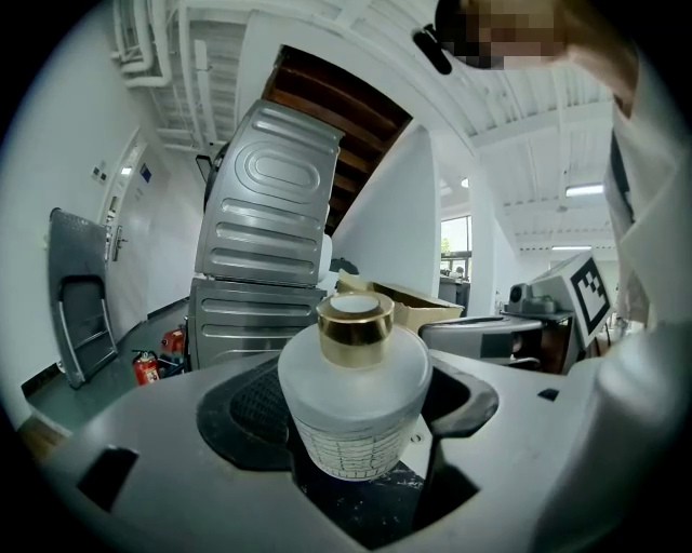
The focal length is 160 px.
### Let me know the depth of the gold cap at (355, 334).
Seen from the camera, the gold cap at (355, 334) lies at a depth of 6.3 centimetres.

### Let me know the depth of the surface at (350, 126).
Seen from the camera, the surface at (350, 126) lies at a depth of 118.0 centimetres.

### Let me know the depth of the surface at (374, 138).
Seen from the camera, the surface at (374, 138) lies at a depth of 132.2 centimetres.

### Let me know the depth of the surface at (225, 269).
Seen from the camera, the surface at (225, 269) lies at a depth of 48.4 centimetres.

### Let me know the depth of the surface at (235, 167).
Seen from the camera, the surface at (235, 167) lies at a depth of 46.9 centimetres.

